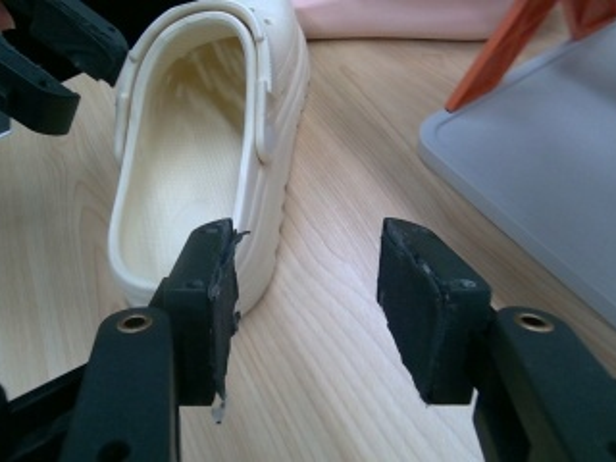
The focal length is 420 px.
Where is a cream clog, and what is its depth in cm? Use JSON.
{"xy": [214, 77], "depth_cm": 26.6}
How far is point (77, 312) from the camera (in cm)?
25.3
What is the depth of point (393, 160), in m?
0.270
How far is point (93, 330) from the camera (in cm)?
24.4
